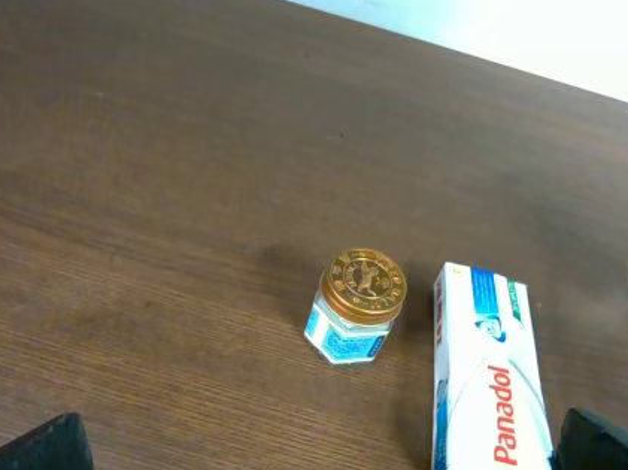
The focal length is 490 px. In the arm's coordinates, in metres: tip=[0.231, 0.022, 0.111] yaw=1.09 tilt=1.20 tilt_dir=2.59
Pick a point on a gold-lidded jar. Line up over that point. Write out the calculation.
Gold-lidded jar: pixel (357, 305)
Spot straight below the gripper: below the image
Offset right in the image ≈ 0.028 m
Offset up in the image ≈ 0.094 m
Image right, in the arm's axes = (cos(yaw), sin(yaw)) = (cos(1.09), sin(1.09)) = (0.462, 0.887)
Image up, in the arm's axes = (-sin(yaw), cos(yaw)) = (-0.887, 0.462)
Move = offset right * image right + offset up * image up = 0.028 * (0.462, 0.887) + 0.094 * (-0.887, 0.462) = (-0.070, 0.068) m
Goal = tip + move = (0.231, 0.022) + (-0.070, 0.068) = (0.161, 0.090) m
Distance to move = sqrt((-0.070)^2 + 0.068^2) = 0.098 m
Lined up to begin with (within 0.02 m)? 0.098 >= 0.02, so no
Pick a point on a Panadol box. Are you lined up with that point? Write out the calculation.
Panadol box: pixel (491, 385)
Spot straight below the gripper: below the image
Offset right in the image ≈ 0.099 m
Offset up in the image ≈ 0.074 m
Image right, in the arm's axes = (cos(yaw), sin(yaw)) = (cos(1.09), sin(1.09)) = (0.462, 0.887)
Image up, in the arm's axes = (-sin(yaw), cos(yaw)) = (-0.887, 0.462)
Move = offset right * image right + offset up * image up = 0.099 * (0.462, 0.887) + 0.074 * (-0.887, 0.462) = (-0.020, 0.122) m
Goal = tip + move = (0.231, 0.022) + (-0.020, 0.122) = (0.211, 0.144) m
Distance to move = sqrt((-0.020)^2 + 0.122^2) = 0.124 m
Lined up (within 0.02 m)? 0.124 >= 0.02, so no
